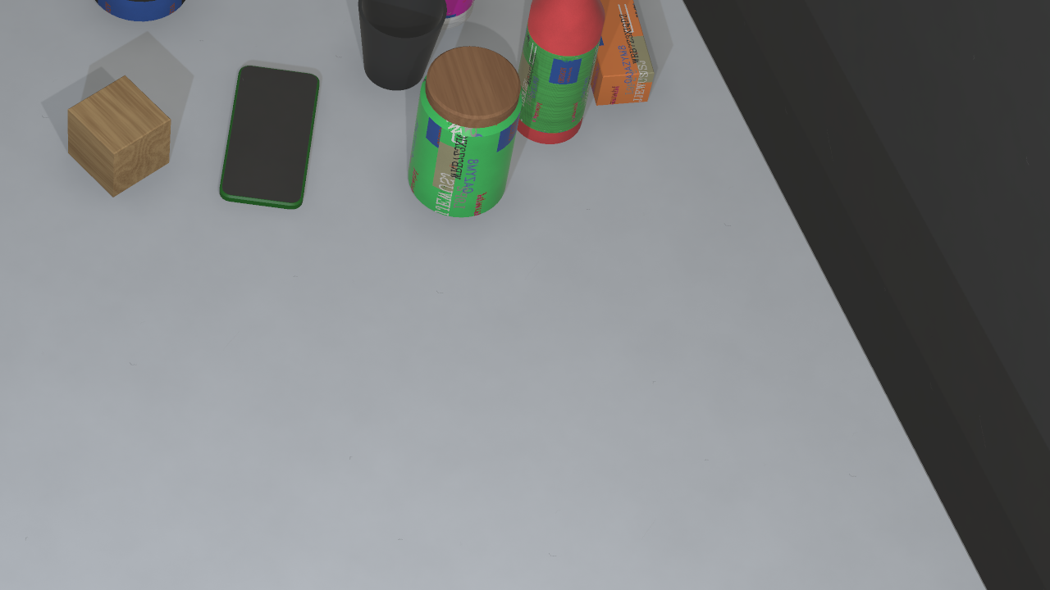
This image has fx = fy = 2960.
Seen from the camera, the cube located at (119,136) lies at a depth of two hundred thirty-five centimetres.
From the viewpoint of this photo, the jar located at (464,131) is two hundred thirty-three centimetres away.
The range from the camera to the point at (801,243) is two hundred forty-five centimetres.
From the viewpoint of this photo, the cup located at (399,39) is two hundred forty-two centimetres away.
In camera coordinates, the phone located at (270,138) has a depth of two hundred forty-three centimetres.
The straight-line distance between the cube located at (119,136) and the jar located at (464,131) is twenty-eight centimetres.
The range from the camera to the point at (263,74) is two hundred forty-seven centimetres.
